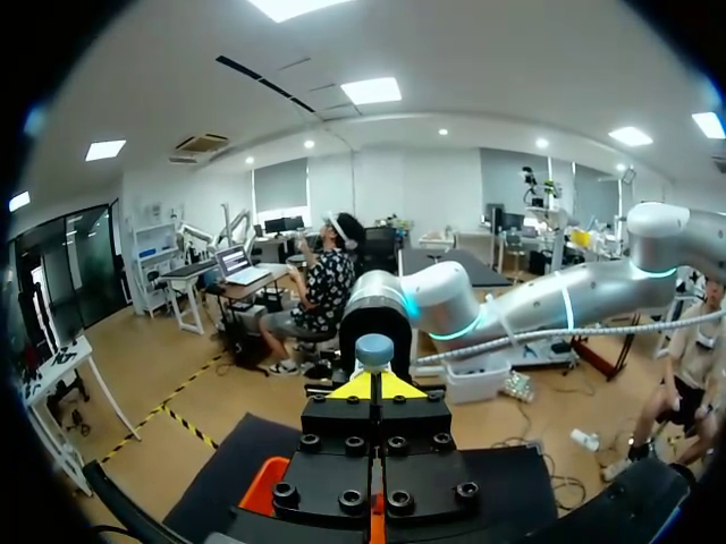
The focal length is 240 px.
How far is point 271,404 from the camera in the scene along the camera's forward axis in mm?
1424

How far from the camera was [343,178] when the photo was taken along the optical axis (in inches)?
187.18

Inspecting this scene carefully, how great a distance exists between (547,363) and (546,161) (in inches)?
181.08

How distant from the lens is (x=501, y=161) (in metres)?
3.98

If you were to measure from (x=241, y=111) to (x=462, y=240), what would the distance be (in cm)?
443.8

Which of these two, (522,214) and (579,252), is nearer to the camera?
(579,252)

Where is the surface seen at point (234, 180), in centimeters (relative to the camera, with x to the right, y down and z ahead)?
(-335.5, -245.8, 465.8)

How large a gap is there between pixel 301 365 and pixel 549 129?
14.164 ft

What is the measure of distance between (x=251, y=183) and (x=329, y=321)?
543.2cm

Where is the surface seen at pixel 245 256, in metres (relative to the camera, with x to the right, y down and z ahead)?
(-1.163, -0.242, 1.939)

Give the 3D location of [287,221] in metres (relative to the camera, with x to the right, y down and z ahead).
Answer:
(-1.993, -1.419, 5.129)

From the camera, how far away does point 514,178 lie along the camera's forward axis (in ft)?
13.25

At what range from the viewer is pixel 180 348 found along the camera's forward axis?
77.25 inches

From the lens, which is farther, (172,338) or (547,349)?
(172,338)

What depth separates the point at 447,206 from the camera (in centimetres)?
450.3

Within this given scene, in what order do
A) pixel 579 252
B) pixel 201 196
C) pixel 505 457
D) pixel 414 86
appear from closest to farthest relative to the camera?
pixel 505 457
pixel 414 86
pixel 579 252
pixel 201 196

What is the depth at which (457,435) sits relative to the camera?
1139 millimetres

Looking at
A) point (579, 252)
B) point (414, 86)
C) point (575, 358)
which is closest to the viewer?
point (575, 358)

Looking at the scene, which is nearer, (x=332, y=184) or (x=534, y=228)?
(x=534, y=228)

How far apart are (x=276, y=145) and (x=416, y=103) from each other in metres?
2.49

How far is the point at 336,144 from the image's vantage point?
4.01m

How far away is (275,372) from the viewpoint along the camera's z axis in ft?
5.66

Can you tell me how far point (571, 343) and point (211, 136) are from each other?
5.08 metres
